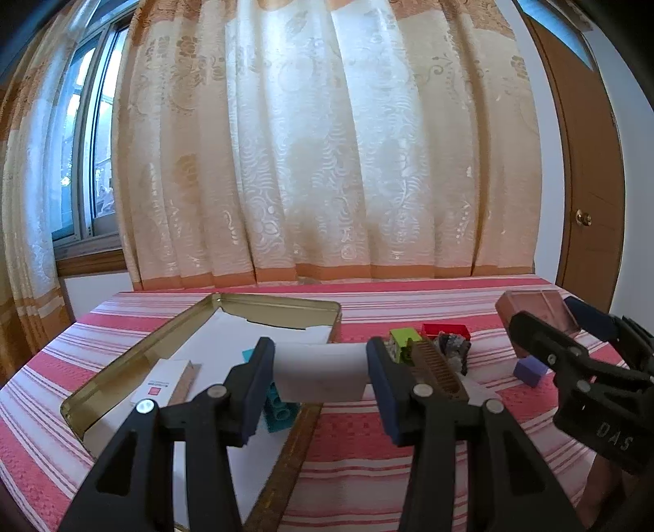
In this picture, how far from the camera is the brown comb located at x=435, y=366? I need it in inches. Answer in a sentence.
The estimated depth of the brown comb located at x=435, y=366 from the camera is 7.8 inches.

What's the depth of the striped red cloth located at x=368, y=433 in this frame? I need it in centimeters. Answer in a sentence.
The camera sees the striped red cloth located at x=368, y=433 at a depth of 17.9 centimeters.

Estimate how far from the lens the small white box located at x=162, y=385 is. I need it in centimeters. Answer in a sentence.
The range from the camera to the small white box located at x=162, y=385 is 18.5 centimeters.

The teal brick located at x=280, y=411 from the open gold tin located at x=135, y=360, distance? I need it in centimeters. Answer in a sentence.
A straight line from the teal brick located at x=280, y=411 to the open gold tin located at x=135, y=360 would be 17.2 centimeters long.

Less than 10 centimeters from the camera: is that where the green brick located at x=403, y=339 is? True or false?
false

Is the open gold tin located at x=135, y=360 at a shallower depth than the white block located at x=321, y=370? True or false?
false

